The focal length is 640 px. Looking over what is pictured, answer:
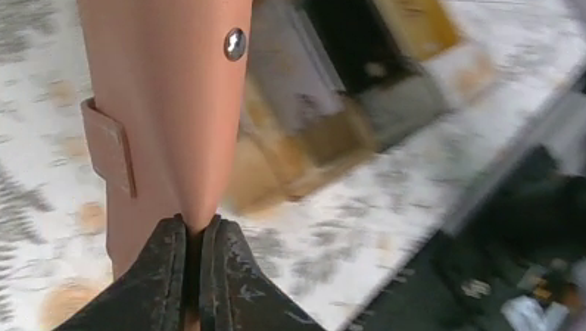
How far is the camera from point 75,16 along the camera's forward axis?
384mm

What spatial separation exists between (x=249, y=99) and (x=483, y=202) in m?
0.228

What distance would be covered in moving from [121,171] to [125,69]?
0.088ft

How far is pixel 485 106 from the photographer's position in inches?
23.61

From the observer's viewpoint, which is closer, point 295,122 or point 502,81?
point 295,122

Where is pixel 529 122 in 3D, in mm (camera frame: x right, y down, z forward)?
(220, -41, 631)

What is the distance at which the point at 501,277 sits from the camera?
20.83 inches

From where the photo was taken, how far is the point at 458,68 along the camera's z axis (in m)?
0.594

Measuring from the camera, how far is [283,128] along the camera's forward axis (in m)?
0.447

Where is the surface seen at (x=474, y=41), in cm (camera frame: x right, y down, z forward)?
(16.8, -11.6, 61.9)

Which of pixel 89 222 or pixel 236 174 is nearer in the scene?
pixel 89 222

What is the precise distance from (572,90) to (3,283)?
1.923ft

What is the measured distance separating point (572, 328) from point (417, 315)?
0.584 feet

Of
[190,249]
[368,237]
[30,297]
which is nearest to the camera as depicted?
[190,249]

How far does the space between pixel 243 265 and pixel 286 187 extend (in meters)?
0.326

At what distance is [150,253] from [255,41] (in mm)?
338

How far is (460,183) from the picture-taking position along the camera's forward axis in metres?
0.548

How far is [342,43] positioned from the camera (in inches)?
18.26

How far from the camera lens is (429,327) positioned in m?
0.479

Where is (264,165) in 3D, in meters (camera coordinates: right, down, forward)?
(-0.021, 0.000, 0.433)

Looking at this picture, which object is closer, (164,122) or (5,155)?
(164,122)

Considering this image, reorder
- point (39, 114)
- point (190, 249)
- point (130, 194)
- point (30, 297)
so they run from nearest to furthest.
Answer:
point (190, 249), point (130, 194), point (30, 297), point (39, 114)

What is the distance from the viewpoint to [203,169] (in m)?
0.132
